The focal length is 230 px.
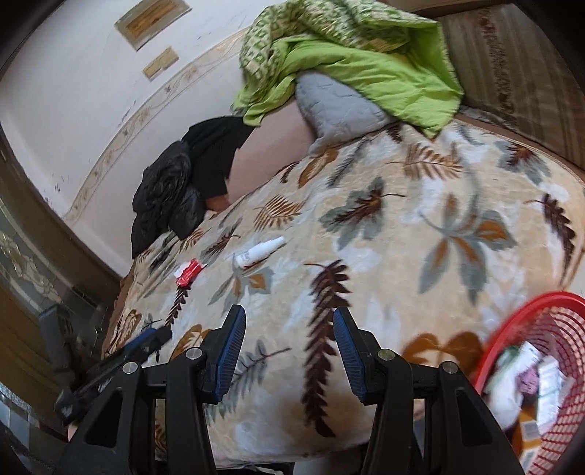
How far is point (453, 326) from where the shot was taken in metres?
0.172

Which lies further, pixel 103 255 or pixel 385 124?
pixel 103 255

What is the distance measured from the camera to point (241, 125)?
2.293ft

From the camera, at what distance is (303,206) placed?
46.7 cm

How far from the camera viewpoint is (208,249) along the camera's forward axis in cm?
58.8

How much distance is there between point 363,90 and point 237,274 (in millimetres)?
586

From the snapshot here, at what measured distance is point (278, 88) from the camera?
0.612 m

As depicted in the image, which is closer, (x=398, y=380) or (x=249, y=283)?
(x=398, y=380)

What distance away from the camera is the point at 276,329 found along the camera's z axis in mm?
286

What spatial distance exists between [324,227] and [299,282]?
0.363 feet

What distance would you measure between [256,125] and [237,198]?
0.895 feet

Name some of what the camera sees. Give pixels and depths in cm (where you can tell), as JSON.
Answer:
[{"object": "red mesh basket", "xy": [555, 383]}, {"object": "leaf-patterned blanket", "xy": [384, 234], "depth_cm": 29.4}, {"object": "black jacket", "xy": [175, 190], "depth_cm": 70.7}, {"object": "grey pillow", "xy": [336, 106], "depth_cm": 51.5}, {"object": "green quilt", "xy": [347, 54]}, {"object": "white tube", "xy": [258, 251], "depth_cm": 41.0}]

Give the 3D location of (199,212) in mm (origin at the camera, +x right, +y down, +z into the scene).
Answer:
(-314, -142, 742)

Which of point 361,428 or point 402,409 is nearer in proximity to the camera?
point 402,409

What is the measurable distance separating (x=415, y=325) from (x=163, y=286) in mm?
571

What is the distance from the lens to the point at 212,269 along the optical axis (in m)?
0.496

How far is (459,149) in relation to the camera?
302 millimetres

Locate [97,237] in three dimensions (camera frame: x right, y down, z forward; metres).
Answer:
(-1.196, -0.096, 1.027)
